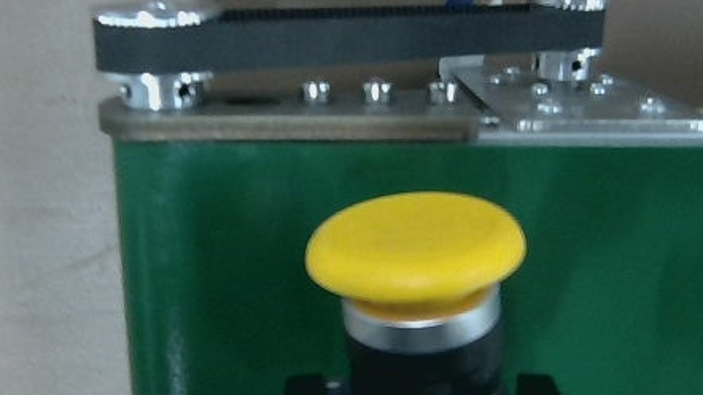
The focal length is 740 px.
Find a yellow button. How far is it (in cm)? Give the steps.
Pixel: (428, 247)
Edge pixels: (307, 248), (525, 248)
Apparent size = 525 - 307 = 218 px
Physical size ≈ 4.0 cm
Depth = focal length * physical size / apparent size = 740 * 4.0 / 218 = 13.6 cm
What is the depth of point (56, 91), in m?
0.22
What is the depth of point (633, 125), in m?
0.16
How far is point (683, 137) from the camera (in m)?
0.16
